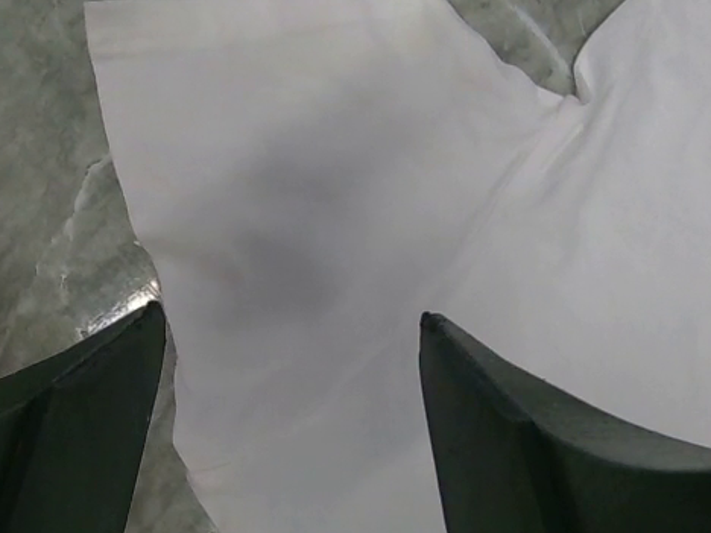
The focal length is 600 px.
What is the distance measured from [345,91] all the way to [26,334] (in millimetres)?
163

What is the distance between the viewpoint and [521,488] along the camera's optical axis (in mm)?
79

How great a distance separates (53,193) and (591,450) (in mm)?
221

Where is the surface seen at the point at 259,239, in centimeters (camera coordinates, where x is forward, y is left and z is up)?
(24.5, 4.0, 1.1)

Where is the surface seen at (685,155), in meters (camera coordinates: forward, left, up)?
(0.280, -0.151, 0.051)

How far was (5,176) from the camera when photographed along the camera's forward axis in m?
0.22

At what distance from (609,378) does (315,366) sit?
13.5cm

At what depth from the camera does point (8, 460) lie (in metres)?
0.07

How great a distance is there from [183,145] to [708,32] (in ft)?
0.80

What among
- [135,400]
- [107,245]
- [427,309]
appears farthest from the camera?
[427,309]

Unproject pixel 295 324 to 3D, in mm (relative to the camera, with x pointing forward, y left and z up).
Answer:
(249, 25, -24)

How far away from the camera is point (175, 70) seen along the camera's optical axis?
23.5 cm

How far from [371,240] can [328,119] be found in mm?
54

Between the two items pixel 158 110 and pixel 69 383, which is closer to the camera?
pixel 69 383

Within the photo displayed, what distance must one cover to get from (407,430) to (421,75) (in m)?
0.15

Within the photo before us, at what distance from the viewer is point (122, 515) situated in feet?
0.39

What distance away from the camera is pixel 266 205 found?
0.24 metres

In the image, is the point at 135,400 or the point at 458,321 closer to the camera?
the point at 135,400

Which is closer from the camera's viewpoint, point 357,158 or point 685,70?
point 357,158

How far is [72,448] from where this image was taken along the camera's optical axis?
9.3cm

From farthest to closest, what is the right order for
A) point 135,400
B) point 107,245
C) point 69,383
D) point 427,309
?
point 427,309, point 107,245, point 135,400, point 69,383

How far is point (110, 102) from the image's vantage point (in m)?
0.23

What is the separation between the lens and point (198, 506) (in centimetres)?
24.4
